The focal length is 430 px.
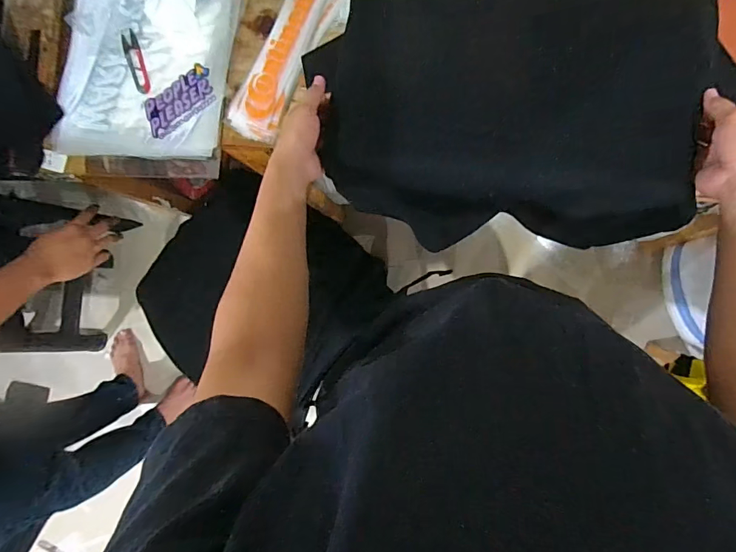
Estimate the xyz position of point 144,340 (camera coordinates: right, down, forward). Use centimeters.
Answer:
(-82.9, 24.0, 165.0)

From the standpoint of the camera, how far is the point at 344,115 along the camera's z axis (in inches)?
26.04

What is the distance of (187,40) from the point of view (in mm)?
715

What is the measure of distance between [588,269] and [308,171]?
1.121 m

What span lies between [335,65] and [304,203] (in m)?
0.259

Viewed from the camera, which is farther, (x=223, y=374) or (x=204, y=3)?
(x=204, y=3)

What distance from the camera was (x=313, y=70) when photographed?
0.642 m

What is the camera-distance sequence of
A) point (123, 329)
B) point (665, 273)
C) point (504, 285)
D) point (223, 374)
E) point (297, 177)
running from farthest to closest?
point (123, 329)
point (665, 273)
point (297, 177)
point (504, 285)
point (223, 374)

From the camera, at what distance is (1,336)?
1349 millimetres

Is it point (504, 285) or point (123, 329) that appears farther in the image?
point (123, 329)

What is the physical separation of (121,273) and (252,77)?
126.2 centimetres

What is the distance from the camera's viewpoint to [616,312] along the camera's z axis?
1.295m

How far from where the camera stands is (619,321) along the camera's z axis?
1.295m

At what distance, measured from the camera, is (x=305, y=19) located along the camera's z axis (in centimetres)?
67.6

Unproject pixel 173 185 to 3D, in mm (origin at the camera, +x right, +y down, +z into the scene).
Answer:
(-516, -242, 1178)

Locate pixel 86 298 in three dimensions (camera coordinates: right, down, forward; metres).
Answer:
(-1.028, 0.080, 1.632)

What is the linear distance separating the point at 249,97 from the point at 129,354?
1.251 metres

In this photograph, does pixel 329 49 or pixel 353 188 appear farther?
pixel 353 188

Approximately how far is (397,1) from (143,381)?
1567mm

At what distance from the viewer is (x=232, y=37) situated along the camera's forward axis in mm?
717

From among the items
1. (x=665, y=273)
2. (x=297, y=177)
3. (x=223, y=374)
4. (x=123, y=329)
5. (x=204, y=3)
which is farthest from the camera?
(x=123, y=329)

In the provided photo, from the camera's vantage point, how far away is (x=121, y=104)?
2.459ft

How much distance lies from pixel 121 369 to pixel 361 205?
1.281 m
